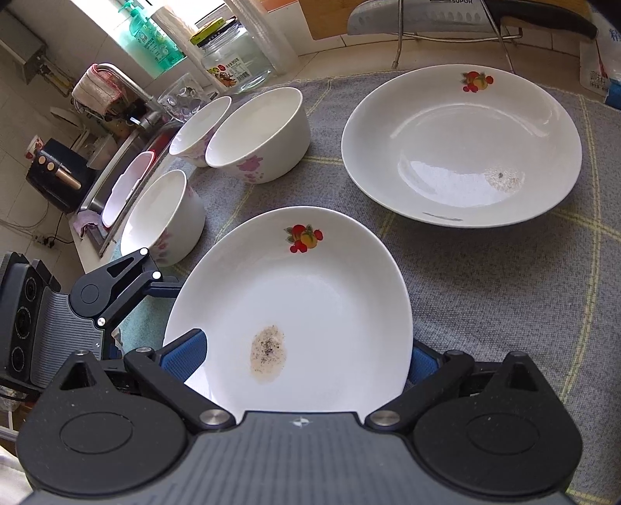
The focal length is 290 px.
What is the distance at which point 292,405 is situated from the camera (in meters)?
0.158

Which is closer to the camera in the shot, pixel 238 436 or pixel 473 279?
pixel 238 436

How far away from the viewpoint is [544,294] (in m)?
0.119

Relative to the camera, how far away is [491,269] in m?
0.142

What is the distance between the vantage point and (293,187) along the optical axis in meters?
0.258

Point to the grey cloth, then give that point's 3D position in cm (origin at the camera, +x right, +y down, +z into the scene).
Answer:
(505, 291), at (11.5, 1.6, 13.3)

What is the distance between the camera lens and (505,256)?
5.52 inches

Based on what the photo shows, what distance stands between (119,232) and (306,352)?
1.514 feet

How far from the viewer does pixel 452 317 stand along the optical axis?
0.143m

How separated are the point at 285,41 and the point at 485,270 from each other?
456 mm

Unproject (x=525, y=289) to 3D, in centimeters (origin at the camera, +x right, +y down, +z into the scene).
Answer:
(12.7, 1.4, 12.7)

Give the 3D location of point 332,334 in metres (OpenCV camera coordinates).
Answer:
(0.019, 0.041, 0.167)

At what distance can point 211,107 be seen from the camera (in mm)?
357

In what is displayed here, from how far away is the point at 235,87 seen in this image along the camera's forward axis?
1.484ft

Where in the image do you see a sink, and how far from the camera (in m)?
(124, 160), 0.910 m

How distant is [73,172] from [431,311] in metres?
1.253

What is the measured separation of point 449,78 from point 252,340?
0.275 m

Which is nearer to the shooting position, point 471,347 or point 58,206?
point 471,347

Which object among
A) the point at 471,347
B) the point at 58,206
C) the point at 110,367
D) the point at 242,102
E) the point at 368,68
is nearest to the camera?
the point at 110,367
